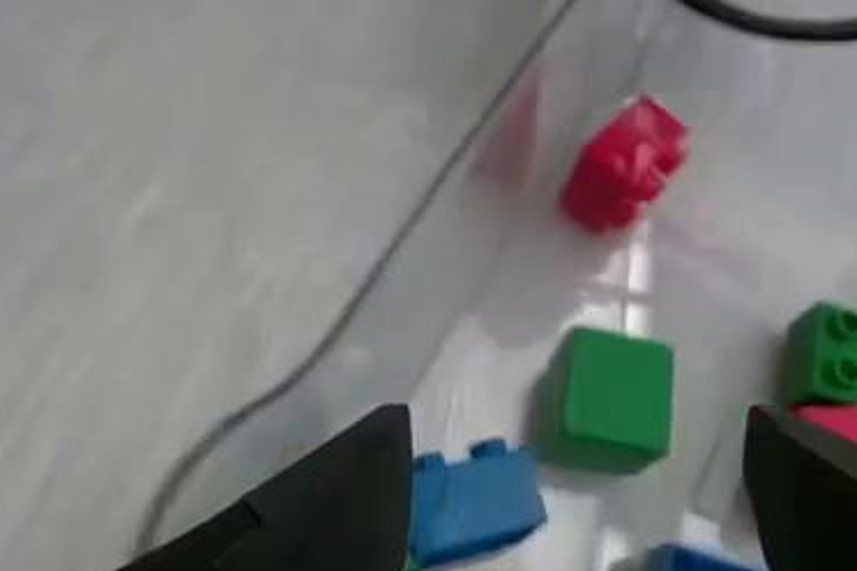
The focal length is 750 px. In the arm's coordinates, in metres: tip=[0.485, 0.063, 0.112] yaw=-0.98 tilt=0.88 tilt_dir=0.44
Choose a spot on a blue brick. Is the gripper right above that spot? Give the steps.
Blue brick: pixel (473, 498)
Where the gripper would land: (482, 566)
Gap right in the image ≈ -0.005 m
Gap up in the image ≈ 0.013 m
Image right, in the arm's axes = (cos(yaw), sin(yaw)) = (cos(-0.98), sin(-0.98)) = (0.557, -0.830)
Image up, in the arm's axes = (-sin(yaw), cos(yaw)) = (0.830, 0.557)
Move = gap right × image right + gap up × image up = -0.005 × (0.557, -0.830) + 0.013 × (0.830, 0.557) = (0.008, 0.011) m
Target = tip + move = (0.485, 0.063) + (0.008, 0.011) = (0.493, 0.074) m
Distance to move = √(0.008² + 0.011²) = 0.014 m
Lined up (within 0.02 m)? 0.014 < 0.02, so yes
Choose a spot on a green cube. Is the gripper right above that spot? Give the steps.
Green cube: pixel (613, 394)
Where the gripper would land: (482, 566)
Gap right in the image ≈ 0.035 m
Gap up in the image ≈ 0.045 m
Image right, in the arm's axes = (cos(yaw), sin(yaw)) = (cos(-0.98), sin(-0.98)) = (0.557, -0.830)
Image up, in the arm's axes = (-sin(yaw), cos(yaw)) = (0.830, 0.557)
Move = gap right × image right + gap up × image up = 0.035 × (0.557, -0.830) + 0.045 × (0.830, 0.557) = (0.057, -0.004) m
Target = tip + move = (0.485, 0.063) + (0.057, -0.004) = (0.542, 0.059) m
Distance to move = √(0.057² + (-0.004)²) = 0.057 m
Lined up (within 0.02 m)? 0.057 ≥ 0.02, so no
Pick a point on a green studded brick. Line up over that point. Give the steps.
Green studded brick: pixel (851, 355)
Where the gripper would land: (482, 566)
Gap right in the image ≈ 0.111 m
Gap up in the image ≈ 0.064 m
Image right, in the arm's axes = (cos(yaw), sin(yaw)) = (cos(-0.98), sin(-0.98)) = (0.557, -0.830)
Image up, in the arm's axes = (-sin(yaw), cos(yaw)) = (0.830, 0.557)
Move = gap right × image right + gap up × image up = 0.111 × (0.557, -0.830) + 0.064 × (0.830, 0.557) = (0.115, -0.056) m
Target = tip + move = (0.485, 0.063) + (0.115, -0.056) = (0.600, 0.007) m
Distance to move = √(0.115² + (-0.056)²) = 0.128 m
Lined up already (within 0.02 m)? 0.128 ≥ 0.02, so no
